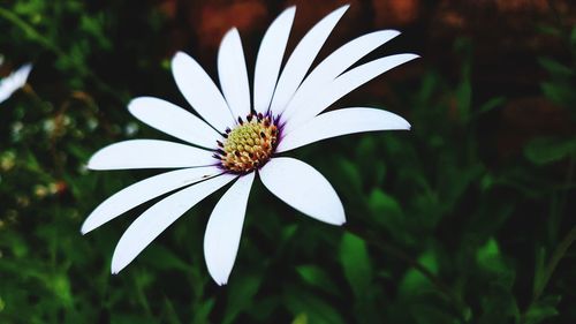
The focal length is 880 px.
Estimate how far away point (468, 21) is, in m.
0.237
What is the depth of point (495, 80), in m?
0.245
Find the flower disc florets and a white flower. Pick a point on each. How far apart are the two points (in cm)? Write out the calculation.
Flower disc florets: pixel (248, 143), depth ≈ 16.7 cm
White flower: pixel (243, 137), depth ≈ 16.7 cm
Difference in the image plane ≈ 0.1 cm
Depth difference = 16.7 - 16.7 = 0.0 cm
Total distance = √(difference in the image plane² + depth difference²) = √(0.1² + 0.0²) = 0.1 cm
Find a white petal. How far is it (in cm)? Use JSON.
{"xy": [144, 194], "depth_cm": 14.9}
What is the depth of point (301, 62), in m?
0.156
